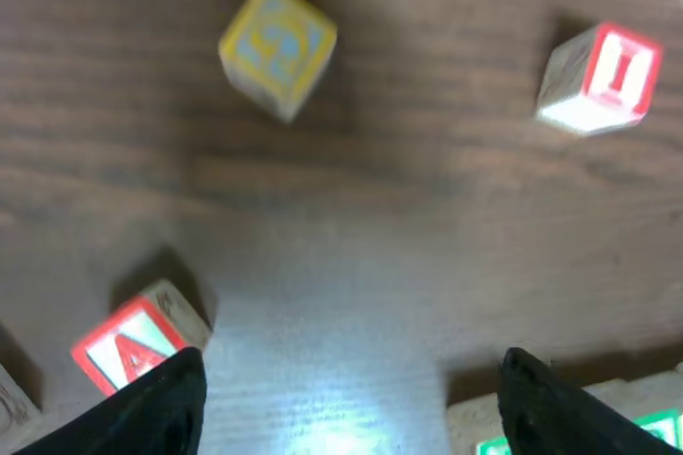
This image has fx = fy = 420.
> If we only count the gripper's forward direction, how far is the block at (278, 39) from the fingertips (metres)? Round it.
Only counting the approach direction, the block at (278, 39) is forward of the fingertip plane by 0.08 metres.
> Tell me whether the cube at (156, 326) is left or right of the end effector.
In this image, the cube at (156, 326) sits on the gripper's left.
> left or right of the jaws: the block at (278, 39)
Relative to the end effector, the block at (278, 39) falls on the left.
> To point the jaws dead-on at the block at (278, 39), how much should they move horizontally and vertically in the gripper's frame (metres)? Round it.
The alignment correction needed for the block at (278, 39) in the gripper's own frame is 0.02 metres to the left and 0.07 metres up.
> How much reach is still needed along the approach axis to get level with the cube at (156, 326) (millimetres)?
Only counting the approach direction, the cube at (156, 326) is forward of the fingertip plane by 37 millimetres.
